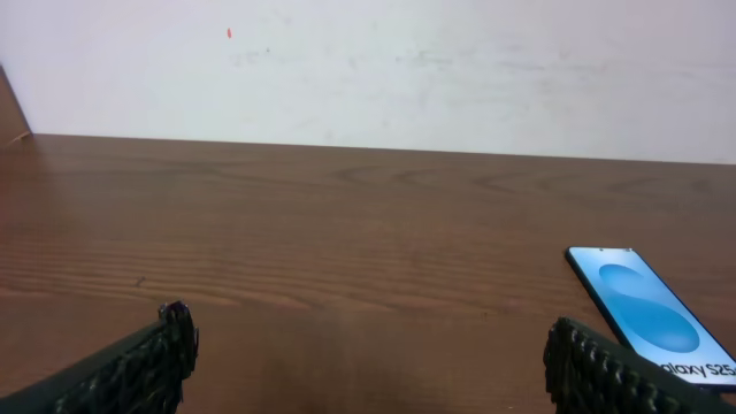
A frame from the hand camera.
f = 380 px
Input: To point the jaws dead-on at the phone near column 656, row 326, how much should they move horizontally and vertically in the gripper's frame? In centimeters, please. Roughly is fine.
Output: 24 right, 15 down
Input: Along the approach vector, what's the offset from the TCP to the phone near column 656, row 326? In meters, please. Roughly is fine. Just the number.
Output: 0.16
